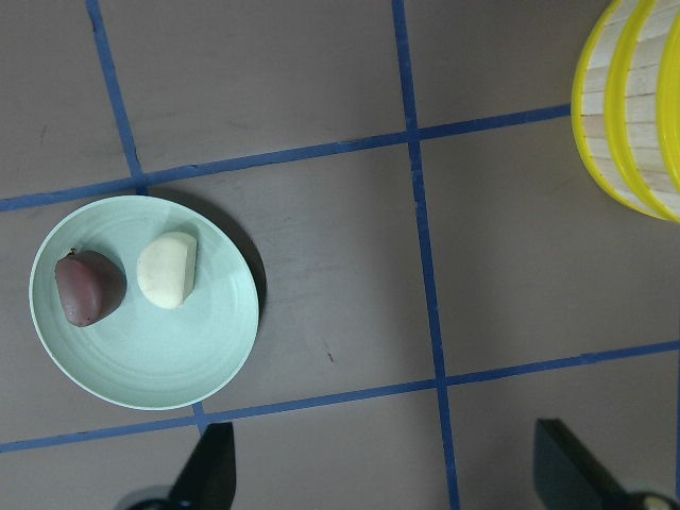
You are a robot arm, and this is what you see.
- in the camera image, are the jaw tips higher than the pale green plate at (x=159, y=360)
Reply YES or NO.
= NO
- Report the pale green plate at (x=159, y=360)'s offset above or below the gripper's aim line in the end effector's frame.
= down by 0.073 meters
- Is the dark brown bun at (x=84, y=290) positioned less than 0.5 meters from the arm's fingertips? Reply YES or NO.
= YES
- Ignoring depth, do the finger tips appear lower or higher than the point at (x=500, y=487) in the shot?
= higher
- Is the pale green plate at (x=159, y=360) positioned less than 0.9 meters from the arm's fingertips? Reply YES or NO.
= YES
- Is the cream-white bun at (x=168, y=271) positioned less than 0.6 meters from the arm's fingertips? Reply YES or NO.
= YES
